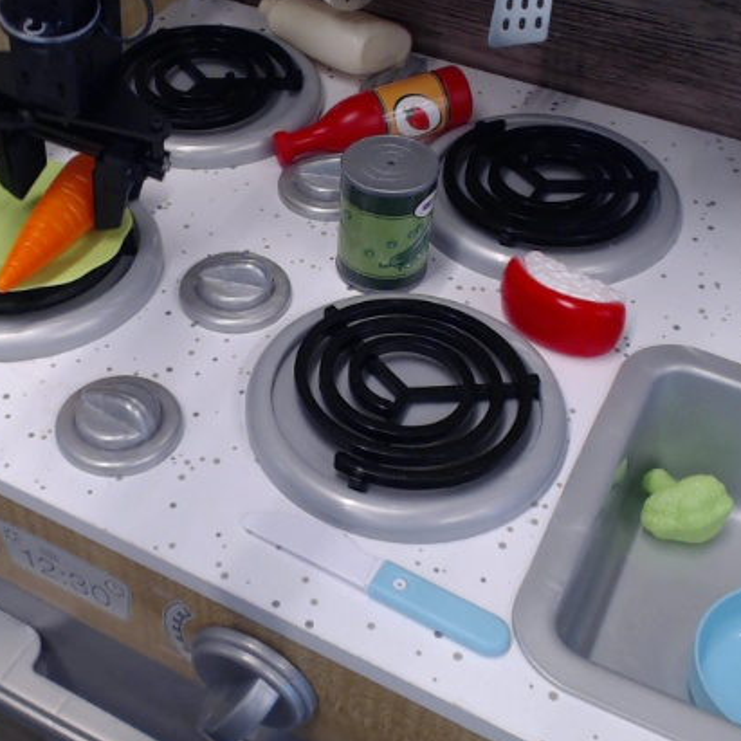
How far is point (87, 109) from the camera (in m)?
0.465
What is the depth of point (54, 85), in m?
0.450
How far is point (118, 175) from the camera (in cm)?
47.6
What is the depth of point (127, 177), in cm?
47.8
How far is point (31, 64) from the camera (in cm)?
44.4
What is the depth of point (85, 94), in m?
0.460
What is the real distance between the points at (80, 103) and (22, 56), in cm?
3.0
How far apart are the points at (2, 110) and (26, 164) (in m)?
0.038
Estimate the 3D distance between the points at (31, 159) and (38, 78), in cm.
7.7
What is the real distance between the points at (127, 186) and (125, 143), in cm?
2.0
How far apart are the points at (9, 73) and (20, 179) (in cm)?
5.9
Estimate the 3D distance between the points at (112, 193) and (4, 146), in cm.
5.3
